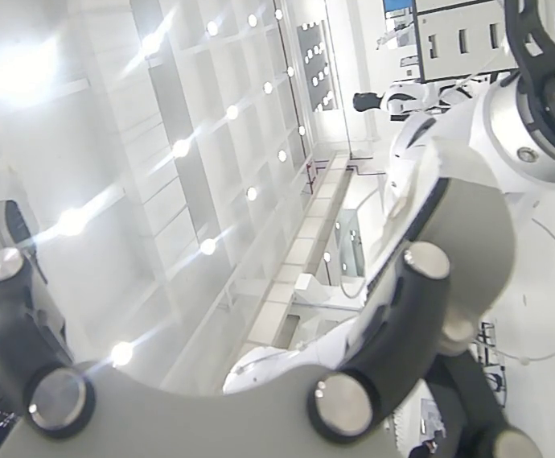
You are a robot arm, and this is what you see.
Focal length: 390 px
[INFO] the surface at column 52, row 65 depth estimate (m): 3.25
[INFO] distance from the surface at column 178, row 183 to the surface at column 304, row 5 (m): 4.43
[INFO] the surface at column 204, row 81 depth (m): 5.09
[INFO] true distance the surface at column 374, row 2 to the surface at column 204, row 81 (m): 3.30
